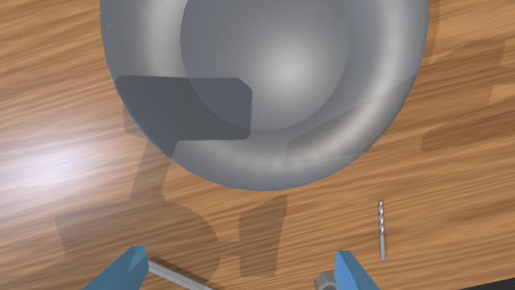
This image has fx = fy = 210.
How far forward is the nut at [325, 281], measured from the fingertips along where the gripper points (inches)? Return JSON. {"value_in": 3.0}
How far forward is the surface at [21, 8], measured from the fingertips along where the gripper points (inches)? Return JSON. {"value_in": 3.0}
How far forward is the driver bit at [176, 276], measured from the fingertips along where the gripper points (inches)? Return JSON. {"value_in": 2.9}
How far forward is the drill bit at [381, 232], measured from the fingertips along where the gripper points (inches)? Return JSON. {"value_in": 3.3}
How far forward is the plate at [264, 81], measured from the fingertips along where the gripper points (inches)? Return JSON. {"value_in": 3.1}
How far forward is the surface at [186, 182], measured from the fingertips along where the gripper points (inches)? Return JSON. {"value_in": 3.1}
